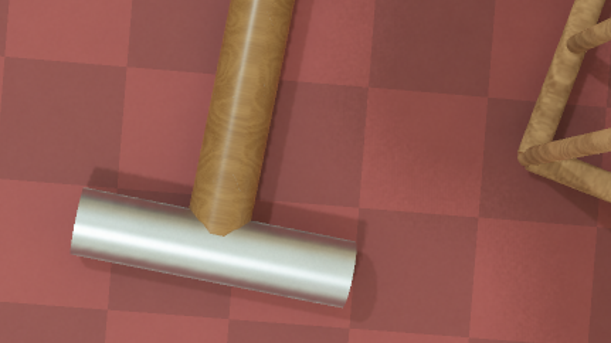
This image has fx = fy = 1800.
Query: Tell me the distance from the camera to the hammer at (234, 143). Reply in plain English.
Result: Maybe 70 cm.
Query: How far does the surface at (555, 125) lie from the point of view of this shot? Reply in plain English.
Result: Its depth is about 73 cm.
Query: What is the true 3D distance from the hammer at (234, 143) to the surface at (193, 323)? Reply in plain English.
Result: My estimate is 8 cm.
